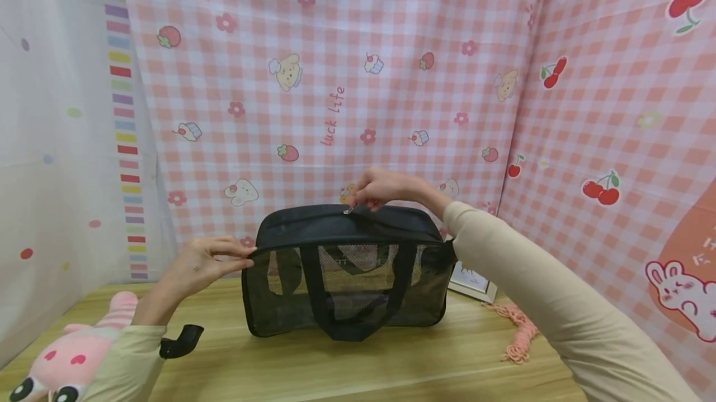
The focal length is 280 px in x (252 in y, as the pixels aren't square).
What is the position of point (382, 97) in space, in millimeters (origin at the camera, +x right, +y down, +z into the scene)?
(48, -254, 617)

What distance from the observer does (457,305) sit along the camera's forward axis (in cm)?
65.6

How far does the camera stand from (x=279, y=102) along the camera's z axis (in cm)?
59.0

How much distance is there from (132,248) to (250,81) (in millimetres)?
506

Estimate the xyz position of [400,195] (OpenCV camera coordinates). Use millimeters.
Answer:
(56, -8, 391)

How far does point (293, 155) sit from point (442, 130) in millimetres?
362

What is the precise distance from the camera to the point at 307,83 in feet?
1.947

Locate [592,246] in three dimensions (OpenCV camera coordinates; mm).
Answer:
(443, 97, 534)

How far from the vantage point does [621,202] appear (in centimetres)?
48.9

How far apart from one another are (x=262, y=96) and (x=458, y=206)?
47.1 cm

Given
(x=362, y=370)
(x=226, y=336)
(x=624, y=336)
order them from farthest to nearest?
(x=226, y=336) > (x=362, y=370) > (x=624, y=336)

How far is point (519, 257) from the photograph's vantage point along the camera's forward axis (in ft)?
0.906

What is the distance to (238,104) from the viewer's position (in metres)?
0.572

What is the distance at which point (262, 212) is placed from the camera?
670 mm

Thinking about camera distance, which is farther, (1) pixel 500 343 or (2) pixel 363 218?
(1) pixel 500 343

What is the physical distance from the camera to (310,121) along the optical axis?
615mm

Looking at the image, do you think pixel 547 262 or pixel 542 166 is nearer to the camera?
pixel 547 262

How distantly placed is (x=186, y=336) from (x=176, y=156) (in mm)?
402

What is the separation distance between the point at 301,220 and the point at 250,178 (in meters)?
0.245

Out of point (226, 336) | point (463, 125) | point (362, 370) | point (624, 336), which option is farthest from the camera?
point (463, 125)

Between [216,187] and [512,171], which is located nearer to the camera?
[216,187]

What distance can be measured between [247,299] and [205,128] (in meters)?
0.391

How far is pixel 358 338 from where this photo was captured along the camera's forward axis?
1.627 feet
